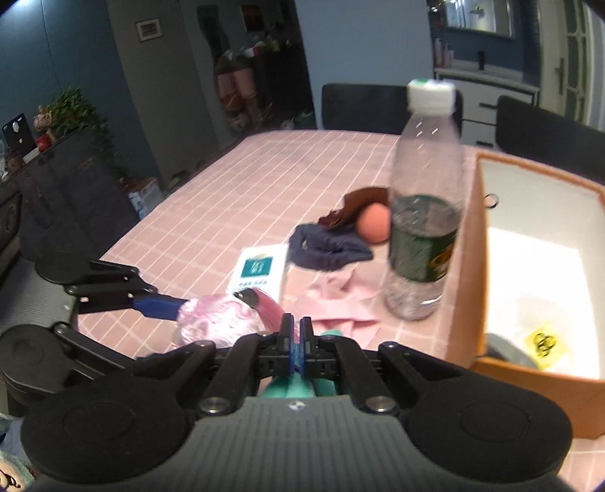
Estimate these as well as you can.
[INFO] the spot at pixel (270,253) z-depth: 37 cm
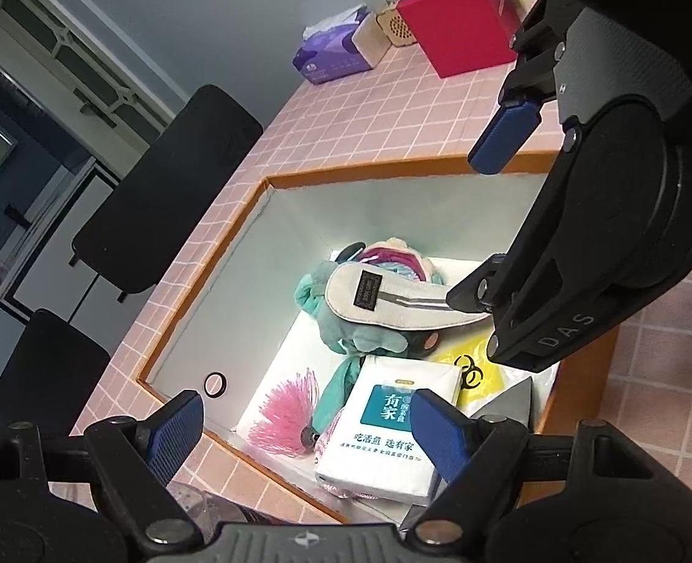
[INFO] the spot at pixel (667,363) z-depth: 23 cm
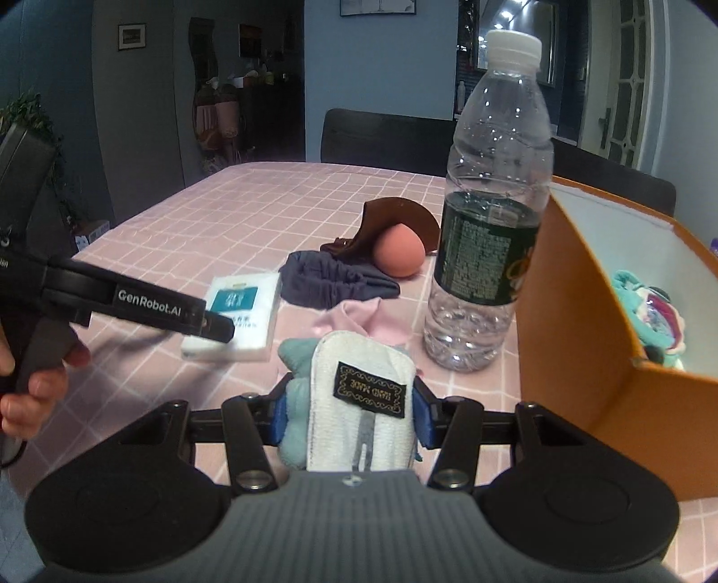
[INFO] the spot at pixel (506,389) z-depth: 22 cm
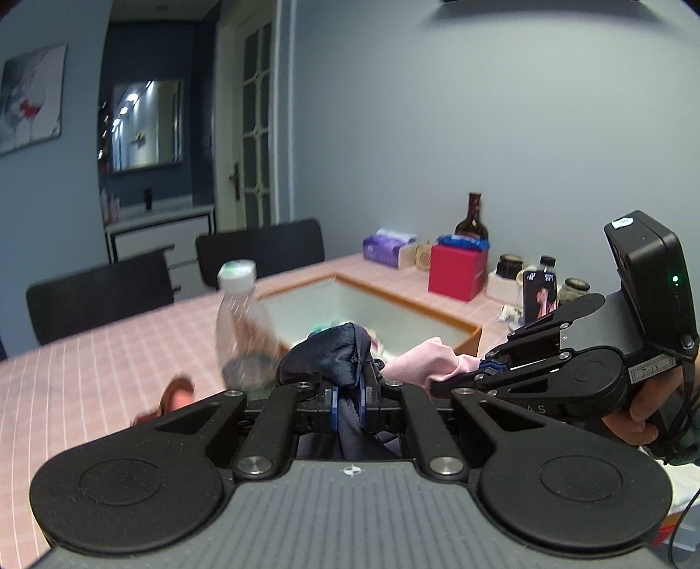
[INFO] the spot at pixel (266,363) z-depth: 30 cm
